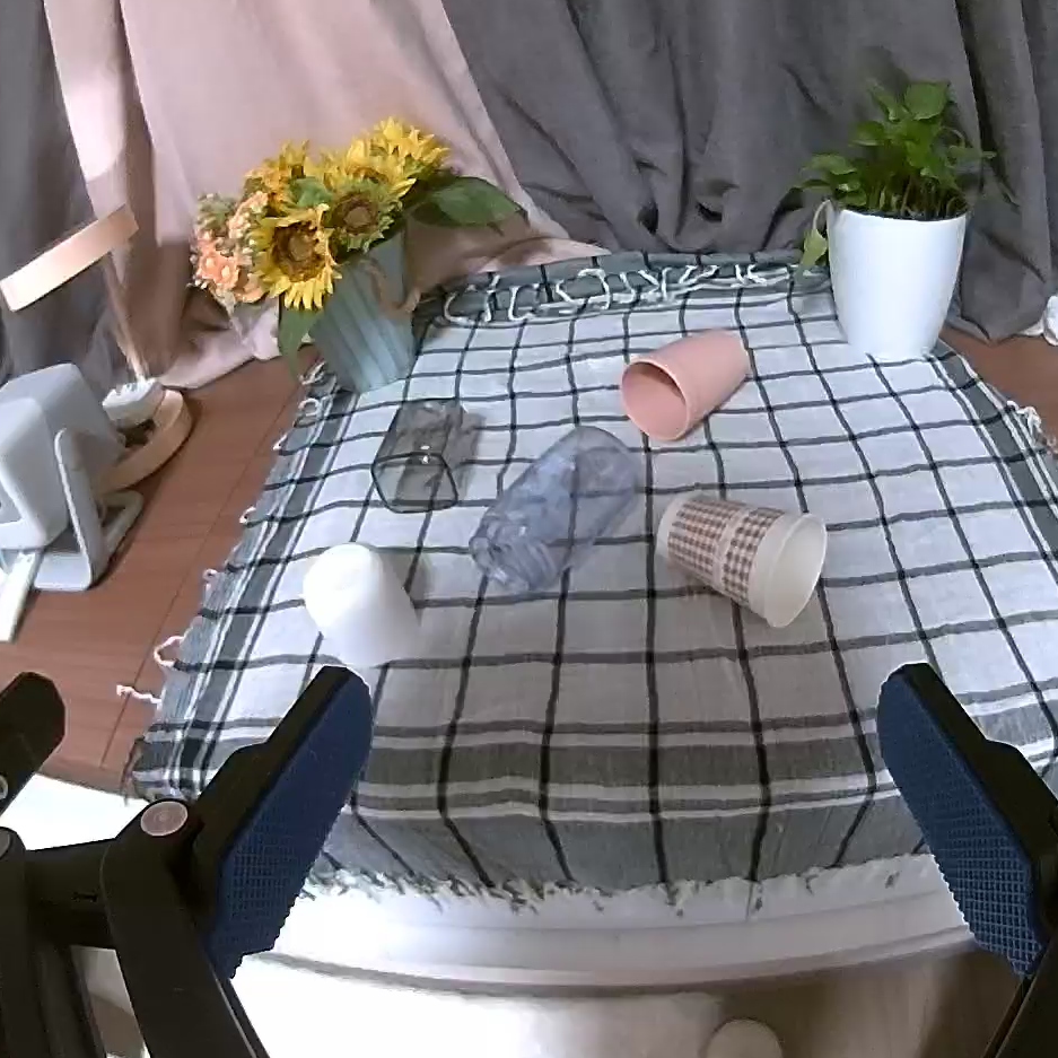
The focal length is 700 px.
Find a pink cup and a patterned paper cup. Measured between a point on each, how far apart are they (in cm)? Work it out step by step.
Pink cup: at (684, 381), depth ~ 54.9 cm
Patterned paper cup: at (760, 559), depth ~ 39.5 cm
Offset across the image ~ 12.8 cm
Depth offset = 54.9 - 39.5 = 15.4 cm
Total distance = sqrt(offset across the image**2 + depth offset**2) = sqrt(12.8**2 + 15.4**2) = 20.0 cm
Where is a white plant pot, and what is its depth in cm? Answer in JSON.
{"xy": [892, 268], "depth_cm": 58.1}
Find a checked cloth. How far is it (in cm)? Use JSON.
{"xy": [615, 727], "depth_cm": 38.4}
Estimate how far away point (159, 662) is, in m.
0.451
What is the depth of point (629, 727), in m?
0.383
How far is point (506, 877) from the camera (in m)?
0.415
